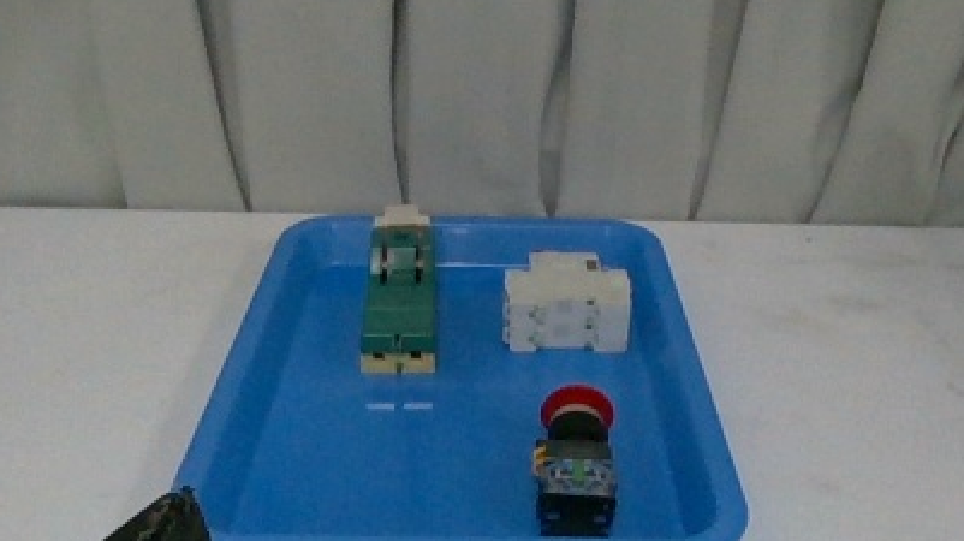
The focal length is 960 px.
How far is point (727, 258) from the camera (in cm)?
71.8
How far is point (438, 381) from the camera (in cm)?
57.5
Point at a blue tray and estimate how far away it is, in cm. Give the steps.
Location: (318, 460)
Endpoints: (216, 388), (708, 394)
Apparent span = √((708 − 216)² + (394 − 388)²) = 492 px
Physical span ≈ 26.2 cm
Distance = focal length × physical span / apparent span = 960 × 26.2 / 492 = 51.1 cm
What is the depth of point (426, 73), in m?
0.68
